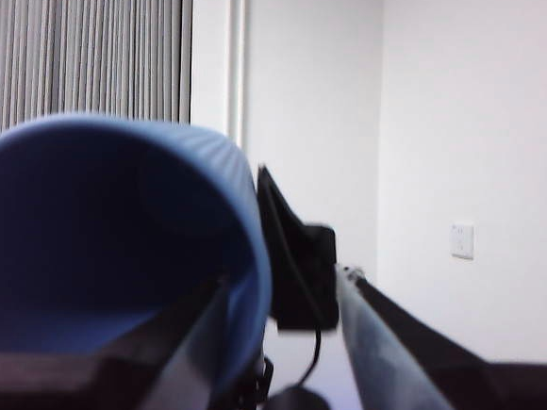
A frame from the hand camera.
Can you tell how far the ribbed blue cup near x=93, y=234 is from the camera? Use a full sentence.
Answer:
The ribbed blue cup near x=93, y=234 sits 140 millimeters from the camera.
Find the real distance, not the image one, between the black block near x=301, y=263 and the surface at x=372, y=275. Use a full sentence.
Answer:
Between the black block near x=301, y=263 and the surface at x=372, y=275, the distance is 1320 millimeters.
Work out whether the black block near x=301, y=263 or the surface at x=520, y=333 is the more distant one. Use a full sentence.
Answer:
From the camera's viewpoint, the farther of the black block near x=301, y=263 and the surface at x=520, y=333 is the surface at x=520, y=333.
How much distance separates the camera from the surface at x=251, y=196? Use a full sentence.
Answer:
The distance between the lens and the surface at x=251, y=196 is 113 millimeters.
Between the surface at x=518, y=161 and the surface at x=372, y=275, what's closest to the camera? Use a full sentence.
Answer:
Comparing the surface at x=518, y=161 and the surface at x=372, y=275, the smaller distance from the camera belongs to the surface at x=518, y=161.
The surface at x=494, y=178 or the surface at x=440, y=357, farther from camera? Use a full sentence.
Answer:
Out of the surface at x=494, y=178 and the surface at x=440, y=357, the one further from the camera is the surface at x=494, y=178.
